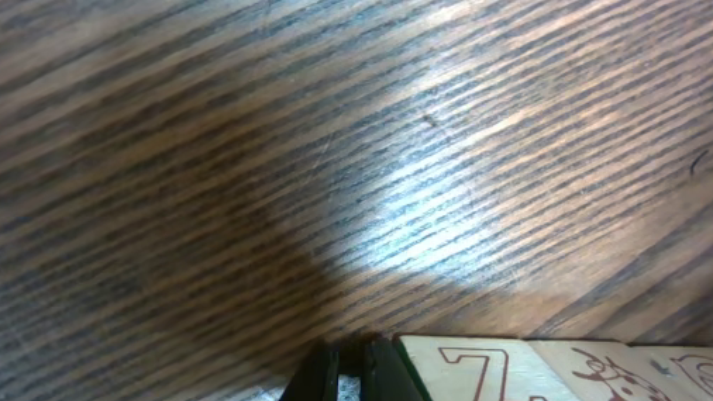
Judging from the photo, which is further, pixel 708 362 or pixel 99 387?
pixel 708 362

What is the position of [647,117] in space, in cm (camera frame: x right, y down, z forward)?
(6.0, -1.7, 9.5)

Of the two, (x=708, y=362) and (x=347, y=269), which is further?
(x=708, y=362)

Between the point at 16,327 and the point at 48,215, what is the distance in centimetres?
2.3

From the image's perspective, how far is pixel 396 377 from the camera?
75 mm

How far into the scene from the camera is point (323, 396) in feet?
0.24

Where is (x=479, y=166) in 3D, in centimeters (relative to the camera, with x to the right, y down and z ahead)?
(2.4, -0.7, 9.0)

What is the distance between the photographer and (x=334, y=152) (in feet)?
0.27

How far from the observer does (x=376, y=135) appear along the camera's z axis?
8.4 cm

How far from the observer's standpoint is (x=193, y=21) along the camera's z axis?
7.1 centimetres

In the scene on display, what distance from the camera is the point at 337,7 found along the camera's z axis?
0.248 ft

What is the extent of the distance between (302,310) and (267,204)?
2.3 cm

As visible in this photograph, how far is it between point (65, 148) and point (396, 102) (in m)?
0.06

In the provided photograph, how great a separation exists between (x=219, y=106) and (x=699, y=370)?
120mm

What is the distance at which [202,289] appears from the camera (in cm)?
8.5

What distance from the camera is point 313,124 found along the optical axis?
81 mm

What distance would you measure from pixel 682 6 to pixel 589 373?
75 mm

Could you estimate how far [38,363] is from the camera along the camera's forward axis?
0.08 meters

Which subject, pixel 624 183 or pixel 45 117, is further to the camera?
pixel 624 183

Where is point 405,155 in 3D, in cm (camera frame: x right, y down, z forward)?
(0.9, -0.8, 8.6)

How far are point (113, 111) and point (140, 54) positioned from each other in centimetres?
1.0
